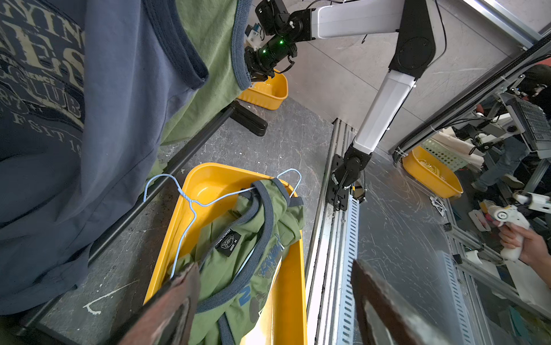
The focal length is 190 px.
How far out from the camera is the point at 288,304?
0.355 metres

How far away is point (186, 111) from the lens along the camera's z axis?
30.5 cm

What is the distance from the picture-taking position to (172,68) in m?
0.189

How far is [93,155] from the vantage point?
18.4cm

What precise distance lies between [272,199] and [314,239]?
195 mm

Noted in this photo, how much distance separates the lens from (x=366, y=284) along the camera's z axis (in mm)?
80

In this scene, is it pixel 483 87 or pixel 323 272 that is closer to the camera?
pixel 323 272

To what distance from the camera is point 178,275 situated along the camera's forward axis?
3.28 inches

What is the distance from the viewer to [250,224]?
333 millimetres

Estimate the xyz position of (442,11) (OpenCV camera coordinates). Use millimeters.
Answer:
(472, -403, 540)

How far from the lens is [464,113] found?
64.9 centimetres

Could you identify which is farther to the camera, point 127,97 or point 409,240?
point 409,240

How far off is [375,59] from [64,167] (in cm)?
83.0

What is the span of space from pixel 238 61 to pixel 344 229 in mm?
477

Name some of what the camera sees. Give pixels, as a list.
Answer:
- pale blue hanger (190,204)

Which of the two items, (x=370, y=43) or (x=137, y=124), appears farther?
(x=370, y=43)

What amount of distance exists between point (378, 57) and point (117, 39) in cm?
75.3

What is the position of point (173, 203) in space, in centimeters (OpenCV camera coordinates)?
(-21.3, 7.6, 40.4)
